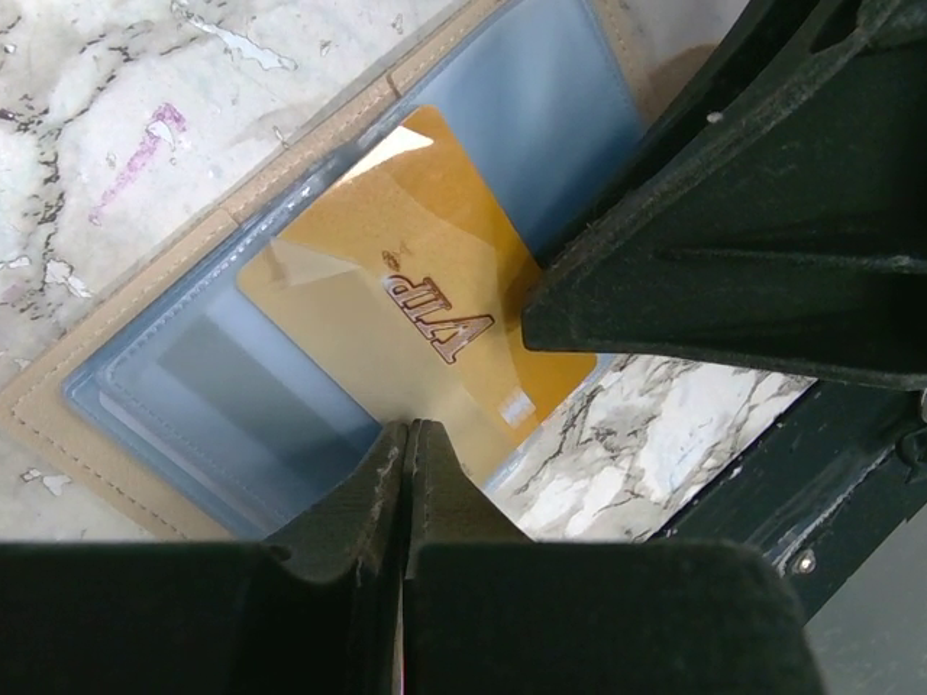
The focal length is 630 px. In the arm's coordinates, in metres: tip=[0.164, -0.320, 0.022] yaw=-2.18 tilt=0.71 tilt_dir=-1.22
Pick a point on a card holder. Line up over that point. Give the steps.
Card holder: at (223, 433)
Going straight down, the gripper lands at: (393, 415)
Offset right in the picture: about -0.042 m
Offset up in the picture: about 0.004 m
Picture right, in the arm's axes = (cos(yaw), sin(yaw)) = (cos(-2.18), sin(-2.18)) = (-0.572, -0.820)
Picture up, in the arm's axes = (-sin(yaw), cos(yaw)) = (0.820, -0.572)
Move = offset right * picture right + offset up * picture up = -0.042 * (-0.572, -0.820) + 0.004 * (0.820, -0.572) = (0.027, 0.032) m
New position = tip + move = (0.164, -0.320) + (0.027, 0.032) = (0.191, -0.288) m
Distance to move = sqrt(0.027^2 + 0.032^2) = 0.042 m
Lined up before the move (within 0.02 m)? 0.042 >= 0.02, so no
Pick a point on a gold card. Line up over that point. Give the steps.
Gold card: at (390, 281)
Going straight down, the gripper lands at: (393, 415)
Offset right in the picture: about -0.004 m
Offset up in the picture: about 0.037 m
Picture right, in the arm's axes = (cos(yaw), sin(yaw)) = (cos(-2.18), sin(-2.18)) = (-0.572, -0.820)
Picture up, in the arm's axes = (-sin(yaw), cos(yaw)) = (0.820, -0.572)
Move = offset right * picture right + offset up * picture up = -0.004 * (-0.572, -0.820) + 0.037 * (0.820, -0.572) = (0.033, -0.018) m
New position = tip + move = (0.164, -0.320) + (0.033, -0.018) = (0.197, -0.338) m
Distance to move = sqrt(0.033^2 + (-0.018)^2) = 0.038 m
Lined up before the move (within 0.02 m)? 0.038 >= 0.02, so no
